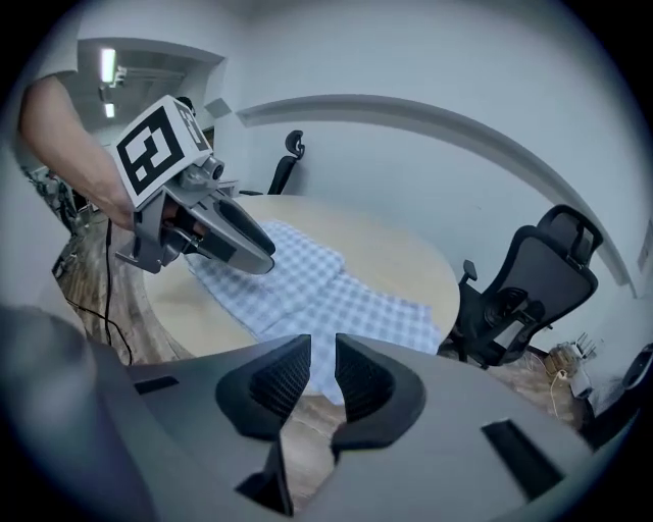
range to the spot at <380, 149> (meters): 0.939
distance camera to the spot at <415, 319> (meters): 0.225
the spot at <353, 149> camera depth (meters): 1.017
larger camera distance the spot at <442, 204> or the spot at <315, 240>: spot at <442, 204>
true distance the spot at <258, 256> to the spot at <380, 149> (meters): 1.202
